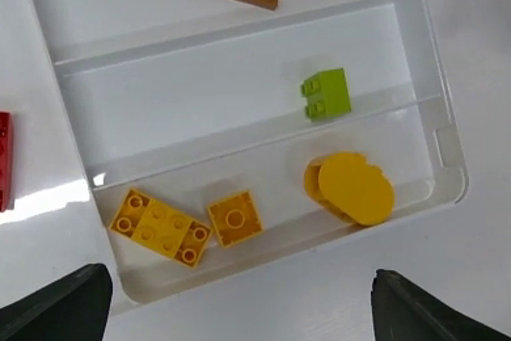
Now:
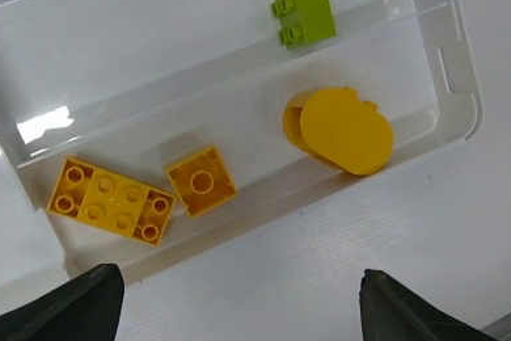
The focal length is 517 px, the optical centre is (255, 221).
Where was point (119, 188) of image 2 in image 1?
[169, 216]
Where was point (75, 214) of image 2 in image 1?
[130, 234]
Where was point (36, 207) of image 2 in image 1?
[100, 226]
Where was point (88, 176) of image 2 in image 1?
[145, 204]
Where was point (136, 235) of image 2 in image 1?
[178, 257]
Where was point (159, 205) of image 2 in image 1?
[199, 233]
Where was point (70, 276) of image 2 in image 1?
[118, 286]
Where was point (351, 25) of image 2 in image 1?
[364, 106]
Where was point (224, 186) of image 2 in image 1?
[253, 224]
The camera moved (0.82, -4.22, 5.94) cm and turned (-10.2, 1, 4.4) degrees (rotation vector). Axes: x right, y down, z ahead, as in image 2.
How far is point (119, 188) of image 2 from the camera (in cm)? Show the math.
In image 1: (169, 216)
Lens distortion: small
Corrected for the turn = (169, 216) rotated by (10.2, -1, -4.4) degrees = (154, 130)
Disparity in y = 130 - 188 = -58 px
Pixels from centre = 130 - 221 = -91 px
Depth = (focal length * move down - pixels from centre * move ahead) / disparity = (517 * (-4.22) - (-91) * 5.94) / (-58) = (-2181.74 - (-540.54)) / (-58) = -1641.2 / (-58) = 28.3 cm
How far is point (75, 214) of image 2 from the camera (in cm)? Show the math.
In image 1: (130, 234)
Lens distortion: small
Corrected for the turn = (130, 234) rotated by (10.2, -1, -4.4) degrees = (117, 151)
Disparity in y = 151 - 214 = -63 px
Pixels from centre = 151 - 221 = -70 px
Depth = (focal length * move down - pixels from centre * move ahead) / disparity = (517 * (-4.22) - (-70) * 5.94) / (-63) = (-2181.74 - (-415.8)) / (-63) = -1765.94 / (-63) = 28.0 cm
